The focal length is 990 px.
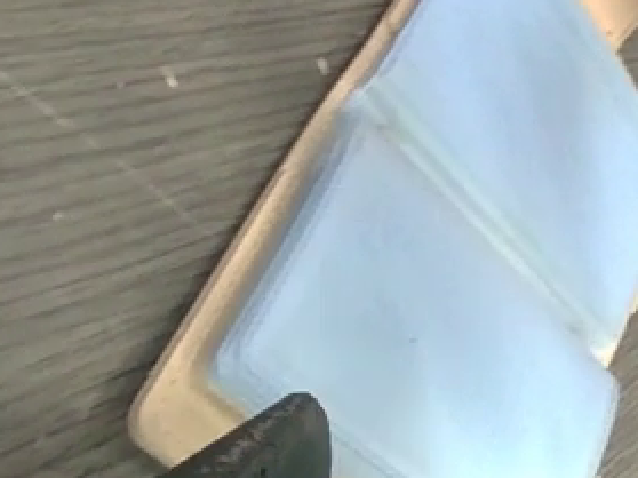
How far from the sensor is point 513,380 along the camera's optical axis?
0.705ft

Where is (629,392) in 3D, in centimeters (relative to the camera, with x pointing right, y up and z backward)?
(8.4, -4.2, -25.8)

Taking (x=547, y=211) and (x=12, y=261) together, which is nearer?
(x=12, y=261)

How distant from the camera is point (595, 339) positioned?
9.29 inches

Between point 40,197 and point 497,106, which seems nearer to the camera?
point 40,197

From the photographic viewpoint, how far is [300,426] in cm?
13.8

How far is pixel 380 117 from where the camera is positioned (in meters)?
0.205

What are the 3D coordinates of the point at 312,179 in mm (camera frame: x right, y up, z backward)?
(0, 11, -196)

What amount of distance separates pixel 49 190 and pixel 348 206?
5.3 cm

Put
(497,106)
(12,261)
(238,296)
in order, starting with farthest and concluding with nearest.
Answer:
(497,106)
(238,296)
(12,261)

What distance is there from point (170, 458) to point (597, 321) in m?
0.114

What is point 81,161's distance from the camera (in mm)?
176

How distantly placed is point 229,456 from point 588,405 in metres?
0.131

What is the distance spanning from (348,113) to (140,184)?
0.044 meters

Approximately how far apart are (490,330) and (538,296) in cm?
1.9

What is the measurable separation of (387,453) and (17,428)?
0.222ft

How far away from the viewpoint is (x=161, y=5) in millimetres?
188

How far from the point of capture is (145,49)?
0.186 meters

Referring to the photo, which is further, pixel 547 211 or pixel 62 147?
pixel 547 211

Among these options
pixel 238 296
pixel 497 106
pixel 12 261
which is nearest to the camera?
pixel 12 261

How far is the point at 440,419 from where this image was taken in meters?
0.203

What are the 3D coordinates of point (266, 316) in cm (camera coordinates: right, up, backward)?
(-0.9, -1.4, -18.6)

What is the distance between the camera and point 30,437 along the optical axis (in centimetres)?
16.5
